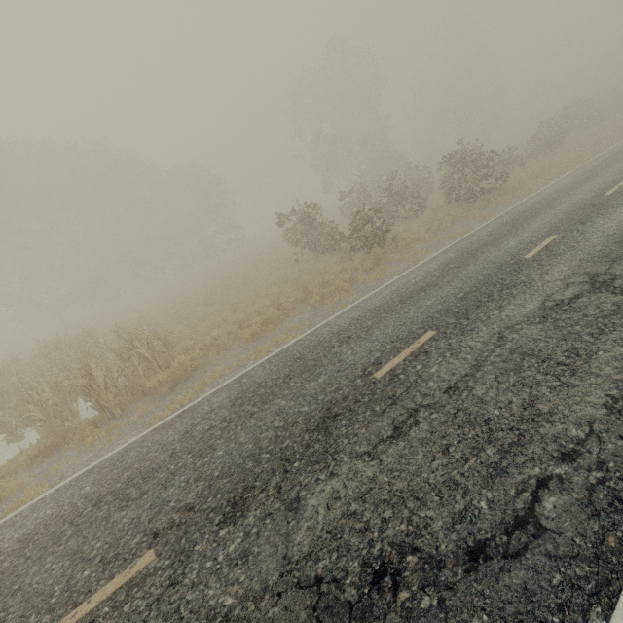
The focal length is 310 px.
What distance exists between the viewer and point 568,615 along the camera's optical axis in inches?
91.9

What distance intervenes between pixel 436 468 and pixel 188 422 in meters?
5.13

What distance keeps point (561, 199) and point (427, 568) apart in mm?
14785

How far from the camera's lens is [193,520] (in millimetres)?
4191

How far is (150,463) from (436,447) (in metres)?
5.04

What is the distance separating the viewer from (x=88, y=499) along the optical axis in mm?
5449

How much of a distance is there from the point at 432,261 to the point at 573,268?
450 cm

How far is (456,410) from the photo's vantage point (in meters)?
4.40

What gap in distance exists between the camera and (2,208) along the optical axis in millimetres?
27625

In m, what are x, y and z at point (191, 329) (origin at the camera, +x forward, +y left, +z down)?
(13.27, 5.12, 0.77)

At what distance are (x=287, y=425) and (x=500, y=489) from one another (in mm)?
3162

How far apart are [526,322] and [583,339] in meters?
0.93

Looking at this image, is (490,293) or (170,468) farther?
(490,293)

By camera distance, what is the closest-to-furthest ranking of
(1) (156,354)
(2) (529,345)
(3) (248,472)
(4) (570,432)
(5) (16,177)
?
(4) (570,432)
(3) (248,472)
(2) (529,345)
(1) (156,354)
(5) (16,177)

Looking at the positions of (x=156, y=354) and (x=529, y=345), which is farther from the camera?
(x=156, y=354)

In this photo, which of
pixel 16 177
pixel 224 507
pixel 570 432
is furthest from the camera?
pixel 16 177

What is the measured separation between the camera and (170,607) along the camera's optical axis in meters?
3.27

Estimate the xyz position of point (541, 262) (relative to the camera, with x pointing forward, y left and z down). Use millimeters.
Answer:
(7750, -5728, -1223)

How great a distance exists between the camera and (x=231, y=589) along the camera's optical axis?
10.6ft

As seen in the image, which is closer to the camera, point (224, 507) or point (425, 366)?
point (224, 507)

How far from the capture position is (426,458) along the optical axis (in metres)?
3.87

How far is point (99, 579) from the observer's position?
3857 mm
